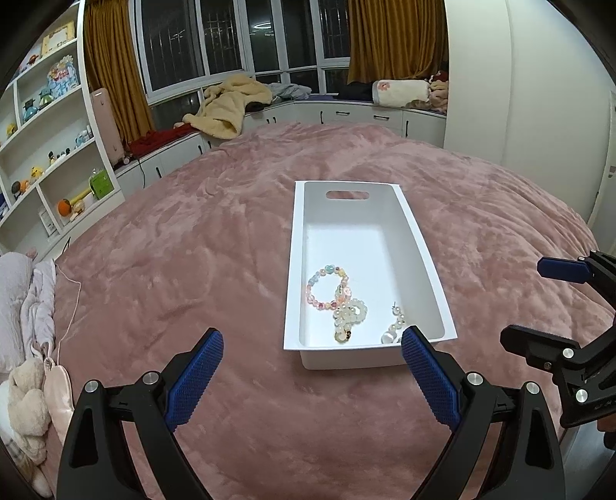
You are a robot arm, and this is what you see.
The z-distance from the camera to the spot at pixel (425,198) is 20.9 inches.
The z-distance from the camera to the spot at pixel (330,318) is 13.3 inches.
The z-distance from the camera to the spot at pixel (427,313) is 10.4 inches.
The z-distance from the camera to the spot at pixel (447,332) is 8.5 inches.
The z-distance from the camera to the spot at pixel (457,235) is 17.1 inches.
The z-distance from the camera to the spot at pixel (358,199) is 17.0 inches.
